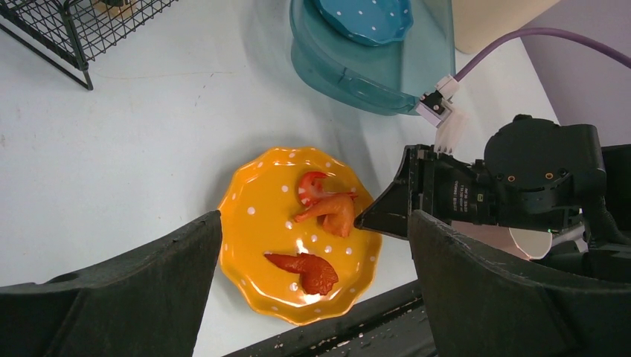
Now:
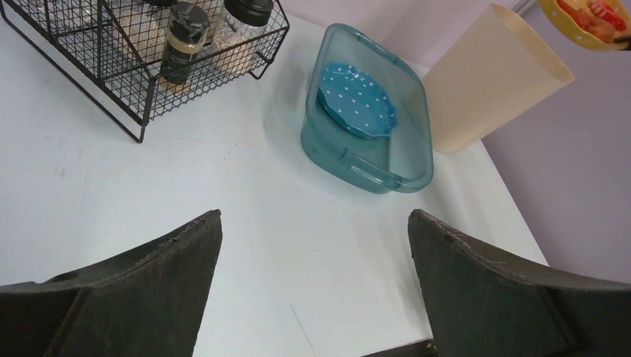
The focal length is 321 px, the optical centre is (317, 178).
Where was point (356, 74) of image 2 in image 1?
out of view
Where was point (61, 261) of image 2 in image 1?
[27, 243]
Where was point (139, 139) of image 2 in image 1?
[88, 85]
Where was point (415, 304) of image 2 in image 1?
hidden
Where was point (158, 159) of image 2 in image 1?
[118, 107]
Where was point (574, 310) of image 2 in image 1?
on the gripper
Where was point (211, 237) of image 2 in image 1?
on the gripper
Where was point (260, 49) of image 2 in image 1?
out of view
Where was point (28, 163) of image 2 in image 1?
out of view
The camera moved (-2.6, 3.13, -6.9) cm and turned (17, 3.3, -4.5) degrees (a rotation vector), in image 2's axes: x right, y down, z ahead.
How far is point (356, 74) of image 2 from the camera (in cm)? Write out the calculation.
In image 1: out of view, so can't triangulate
Estimated depth ≈ 71.0 cm
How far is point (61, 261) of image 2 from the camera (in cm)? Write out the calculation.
In image 1: (27, 243)
Lens distortion: small
Without the rotation = (27, 243) rotated by (-17, -3.3, 4.5) degrees = (-52, 330)
Disparity in x = -52 - 61 = -113 px
Pixels from centre = -52 - 317 = -369 px
Depth = (focal length · move right - pixels from centre · move ahead) / disparity = (321 · (-2.6) - (-369) · (-6.9)) / (-113) = (-834.6 - 2546.1) / (-113) = -3380.7 / (-113) = 29.9 cm
